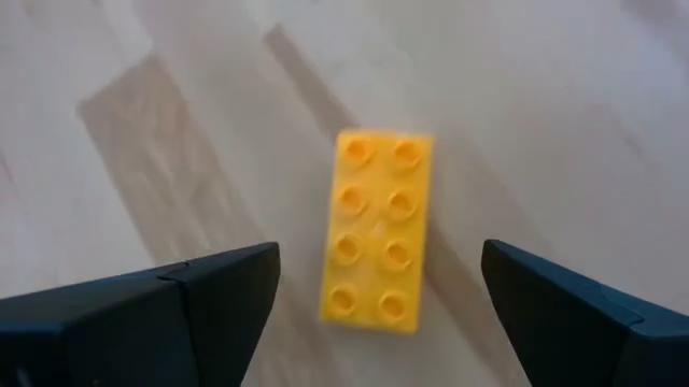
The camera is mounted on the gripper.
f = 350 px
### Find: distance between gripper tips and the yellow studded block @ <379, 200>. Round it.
2 cm from the fingertips.

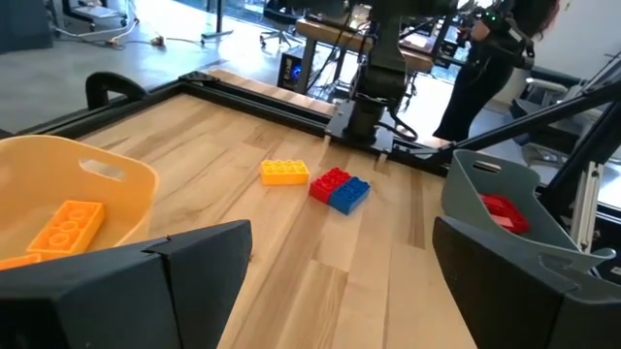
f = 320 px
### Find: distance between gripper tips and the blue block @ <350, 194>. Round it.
32 cm from the fingertips.

